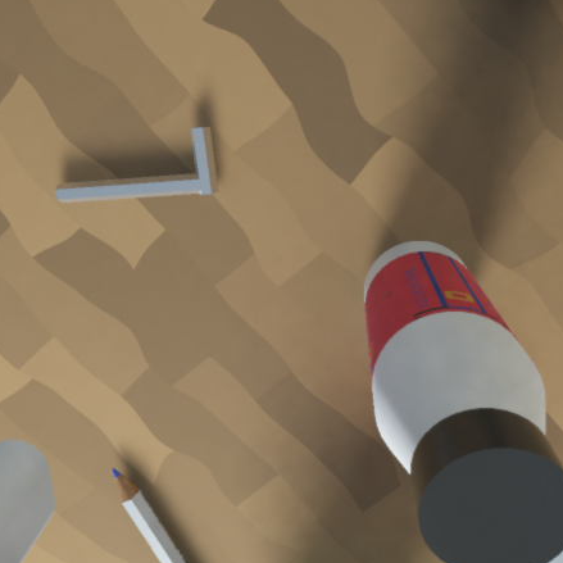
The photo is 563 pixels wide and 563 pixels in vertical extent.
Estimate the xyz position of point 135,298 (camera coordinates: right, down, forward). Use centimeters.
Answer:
(-6.1, 0.7, 22.8)

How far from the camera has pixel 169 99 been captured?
0.20 metres

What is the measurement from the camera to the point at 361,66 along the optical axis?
187mm

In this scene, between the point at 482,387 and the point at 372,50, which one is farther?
the point at 372,50

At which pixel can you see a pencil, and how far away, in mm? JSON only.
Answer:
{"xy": [164, 549], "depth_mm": 260}

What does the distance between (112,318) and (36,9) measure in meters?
0.12

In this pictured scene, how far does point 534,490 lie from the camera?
0.322 ft

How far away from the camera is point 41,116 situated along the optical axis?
8.13 inches

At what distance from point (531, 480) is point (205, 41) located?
17.0cm

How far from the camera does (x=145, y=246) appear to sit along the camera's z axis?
22.0cm

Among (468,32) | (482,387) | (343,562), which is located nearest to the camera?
(482,387)

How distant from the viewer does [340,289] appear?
216 mm

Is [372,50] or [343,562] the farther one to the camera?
[343,562]

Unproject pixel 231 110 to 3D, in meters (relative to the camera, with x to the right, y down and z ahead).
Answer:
(-0.018, -0.063, 0.198)

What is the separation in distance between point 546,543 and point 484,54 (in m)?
0.15

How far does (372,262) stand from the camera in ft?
0.69

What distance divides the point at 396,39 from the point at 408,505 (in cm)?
19.9

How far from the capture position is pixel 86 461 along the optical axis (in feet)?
0.85

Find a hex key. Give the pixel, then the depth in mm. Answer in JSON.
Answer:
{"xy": [155, 184], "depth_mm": 204}

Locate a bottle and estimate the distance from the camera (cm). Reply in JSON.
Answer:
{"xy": [464, 416], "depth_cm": 10.7}
